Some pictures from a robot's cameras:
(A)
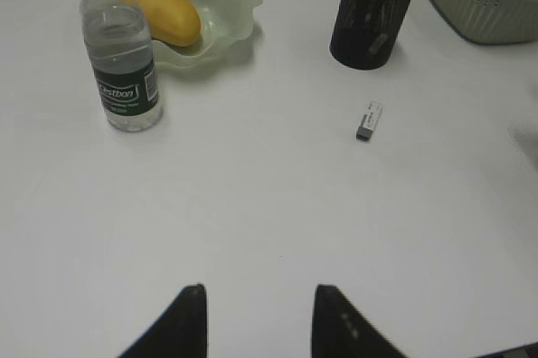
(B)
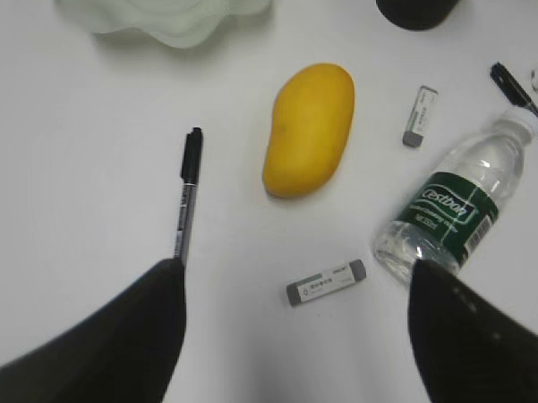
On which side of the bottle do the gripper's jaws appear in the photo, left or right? Left
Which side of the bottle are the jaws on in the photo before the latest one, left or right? Right
